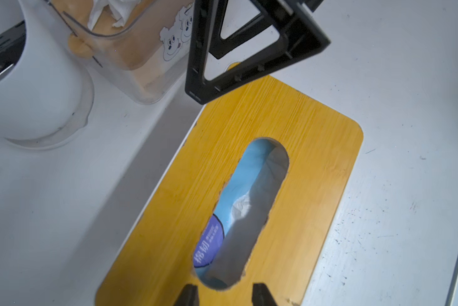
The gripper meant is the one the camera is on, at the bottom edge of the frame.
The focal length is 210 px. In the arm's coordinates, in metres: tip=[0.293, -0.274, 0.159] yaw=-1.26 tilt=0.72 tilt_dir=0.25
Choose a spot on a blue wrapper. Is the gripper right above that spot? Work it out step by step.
Blue wrapper: pixel (243, 179)
Going straight down, the gripper lands at: (222, 264)
Gap right in the image ≈ 0.019 m
Gap up in the image ≈ 0.065 m
Image right, in the arm's axes = (cos(yaw), sin(yaw)) = (cos(-1.26), sin(-1.26)) = (0.306, -0.952)
Image up, in the arm's axes = (-sin(yaw), cos(yaw)) = (0.952, 0.306)
Move = gap right * image right + gap up * image up = 0.019 * (0.306, -0.952) + 0.065 * (0.952, 0.306) = (0.068, 0.002) m
Goal = tip + move = (0.293, -0.274) + (0.068, 0.002) = (0.361, -0.272) m
Length of the move = sqrt(0.068^2 + 0.002^2) = 0.068 m
Lined up (within 0.02 m)? 0.068 >= 0.02, so no
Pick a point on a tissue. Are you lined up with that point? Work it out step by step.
Tissue: pixel (241, 210)
Going straight down, the gripper lands at: (222, 264)
Gap right in the image ≈ 0.016 m
Gap up in the image ≈ 0.040 m
Image right, in the arm's axes = (cos(yaw), sin(yaw)) = (cos(-1.26), sin(-1.26)) = (0.306, -0.952)
Image up, in the arm's axes = (-sin(yaw), cos(yaw)) = (0.952, 0.306)
Move = gap right * image right + gap up * image up = 0.016 * (0.306, -0.952) + 0.040 * (0.952, 0.306) = (0.043, -0.003) m
Goal = tip + move = (0.293, -0.274) + (0.043, -0.003) = (0.336, -0.277) m
Length of the move = sqrt(0.043^2 + (-0.003)^2) = 0.043 m
Lined up (within 0.02 m)? 0.043 >= 0.02, so no
